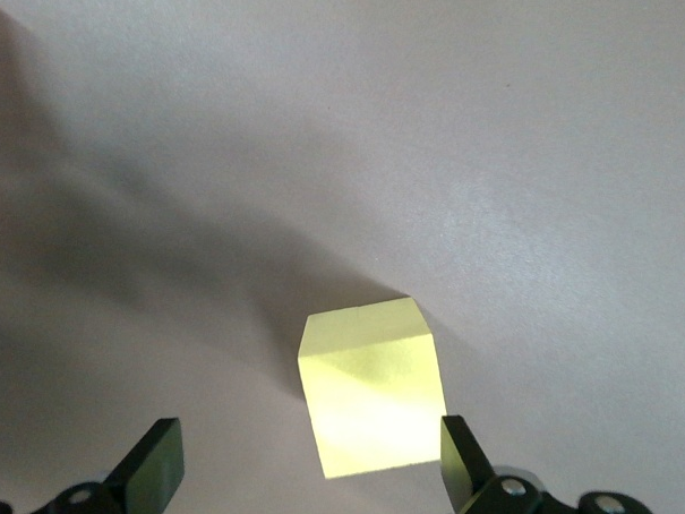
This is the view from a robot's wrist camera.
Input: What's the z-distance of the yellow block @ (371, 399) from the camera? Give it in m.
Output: 0.192 m
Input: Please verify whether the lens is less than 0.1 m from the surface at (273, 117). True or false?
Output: false
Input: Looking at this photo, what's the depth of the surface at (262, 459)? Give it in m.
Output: 0.263 m
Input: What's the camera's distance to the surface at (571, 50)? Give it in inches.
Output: 8.9 in
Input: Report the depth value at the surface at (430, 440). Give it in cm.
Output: 19.4 cm
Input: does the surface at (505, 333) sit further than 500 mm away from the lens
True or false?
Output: false
